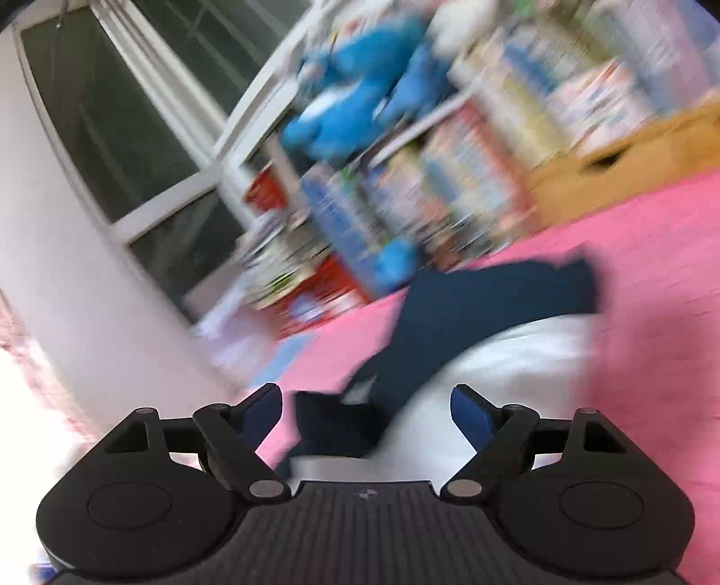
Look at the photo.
What's the depth of the spot at 132,108 in this frame, in inches? Digits only.
Answer: 29.4
distance the spot at 125,447 and the spot at 132,108
Answer in inches. Digits only.
Answer: 46.9
Less than 4 in from the camera: is that where the spot at 234,521 is? (Y/N)
Answer: Y.
I'm checking: the spot at 398,235 further than 10 in from the camera? (Y/N)
Answer: Y.
For the log: distance between the spot at 542,559 and the spot at 234,521, in inches? Digits only.
Answer: 2.0
